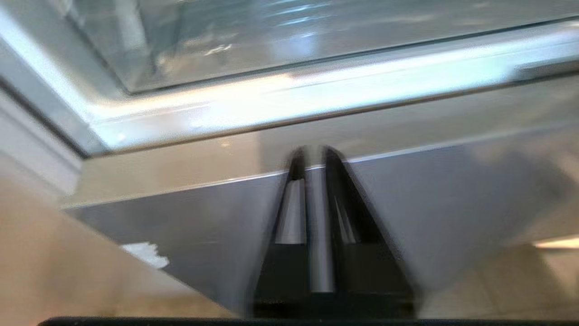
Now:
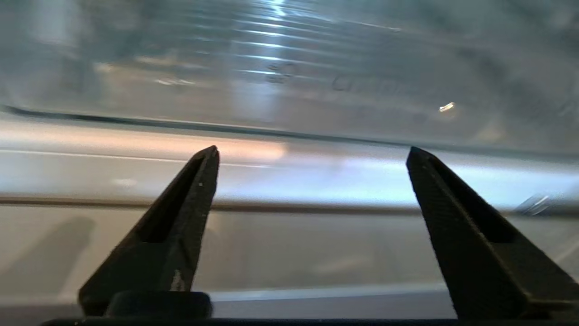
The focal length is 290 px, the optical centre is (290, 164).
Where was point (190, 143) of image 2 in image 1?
[231, 90]
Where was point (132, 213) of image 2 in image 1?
[210, 143]
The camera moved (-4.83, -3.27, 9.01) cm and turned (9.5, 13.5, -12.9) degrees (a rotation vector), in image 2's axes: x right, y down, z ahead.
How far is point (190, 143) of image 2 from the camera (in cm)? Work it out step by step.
Match in image 1: (231, 90)
Lens distortion: small
Corrected for the turn = (231, 90) rotated by (-9.5, -13.5, 12.9) degrees = (173, 116)
Disparity in y = 116 - 143 = -27 px
Pixels from centre = 116 - 164 = -48 px
Depth = (focal length · move down - pixels from centre · move ahead) / disparity = (290 · (-3.27) - (-48) · 9.01) / (-27) = (-948.3 - (-432.48)) / (-27) = -515.82 / (-27) = 19.1 cm
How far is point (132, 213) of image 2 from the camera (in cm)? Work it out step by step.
Match in image 1: (210, 143)
Lens distortion: small
Corrected for the turn = (210, 143) rotated by (-9.5, -13.5, 12.9) degrees = (133, 164)
Disparity in y = 164 - 213 = -49 px
Pixels from centre = 164 - 164 = 0 px
Depth = (focal length · move down - pixels from centre · move ahead) / disparity = (290 · (-3.27) - 0 · 9.01) / (-49) = (-948.3 - 0) / (-49) = -948.3 / (-49) = 19.4 cm
